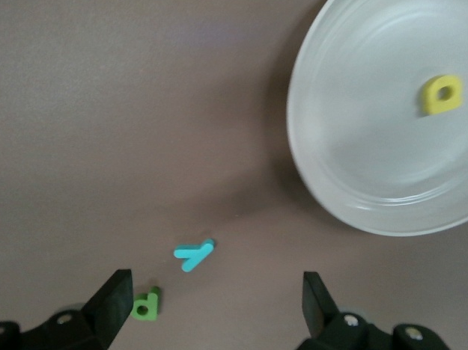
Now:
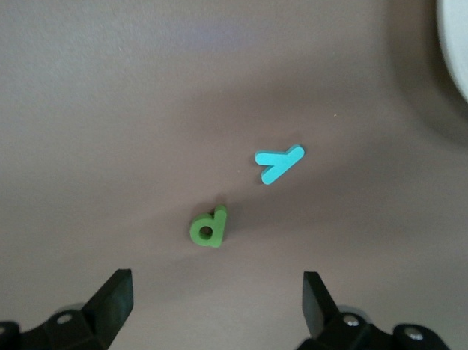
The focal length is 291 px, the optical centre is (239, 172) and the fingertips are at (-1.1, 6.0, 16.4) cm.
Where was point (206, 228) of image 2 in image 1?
[142, 307]
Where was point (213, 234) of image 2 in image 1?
[148, 311]
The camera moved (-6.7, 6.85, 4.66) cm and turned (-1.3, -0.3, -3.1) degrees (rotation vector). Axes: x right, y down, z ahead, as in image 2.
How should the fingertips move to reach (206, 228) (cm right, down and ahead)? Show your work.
In image 1: (142, 307)
Lens distortion: small
With the camera's turn undone = (142, 307) rotated by (1.3, 0.3, 3.1) degrees = (138, 294)
Shift in x = 138 - 206 = -68 px
Pixels from centre = 138 - 239 = -101 px
Depth = (focal length * move right - pixels from centre * move ahead) / shift = (291 * (-6.7) - (-101) * 4.66) / (-68) = (-1949.7 - (-470.66)) / (-68) = -1479.04 / (-68) = 21.8 cm
Right of the camera = (x - centre x) * depth / focal length = (206 - 239) * 21.8 / 291 = -2.5 cm
Down from the camera = (y - centre y) * depth / focal length = (228 - 172) * 21.8 / 291 = 4.2 cm
Offset = (right, down, depth) - fingertips = (-2.5, 4.2, 21.8) - (-1.1, 6.0, 16.4) = (-1.4, -1.8, 5.4) cm
Would closing now pinch that exact spot? no
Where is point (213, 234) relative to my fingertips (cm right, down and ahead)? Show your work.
In image 1: (148, 311)
Lens distortion: small
With the camera's turn undone = (148, 311) rotated by (1.3, 0.3, 3.1) degrees = (143, 298)
Shift in x = 143 - 213 = -70 px
Pixels from centre = 143 - 239 = -96 px
Depth = (focal length * move right - pixels from centre * move ahead) / shift = (291 * (-6.7) - (-96) * 4.66) / (-70) = (-1949.7 - (-447.36)) / (-70) = -1502.34 / (-70) = 21.5 cm
Right of the camera = (x - centre x) * depth / focal length = (213 - 239) * 21.5 / 291 = -1.9 cm
Down from the camera = (y - centre y) * depth / focal length = (234 - 172) * 21.5 / 291 = 4.6 cm
Offset = (right, down, depth) - fingertips = (-1.9, 4.6, 21.5) - (-1.1, 6.0, 16.4) = (-0.8, -1.4, 5.1) cm
Would closing now pinch that exact spot? no
